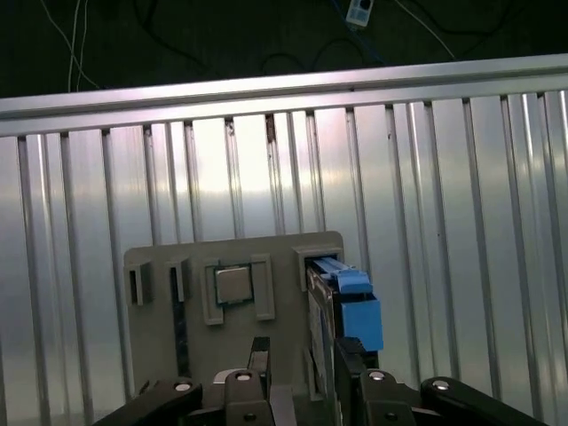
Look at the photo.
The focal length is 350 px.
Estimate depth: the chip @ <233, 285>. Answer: It's 32 cm away.
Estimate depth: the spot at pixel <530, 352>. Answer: It's 35 cm away.
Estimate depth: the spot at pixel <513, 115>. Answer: It's 36 cm away.
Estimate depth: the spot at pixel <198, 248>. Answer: It's 33 cm away.
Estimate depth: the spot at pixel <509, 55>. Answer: It's 122 cm away.
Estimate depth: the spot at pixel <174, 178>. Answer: It's 34 cm away.
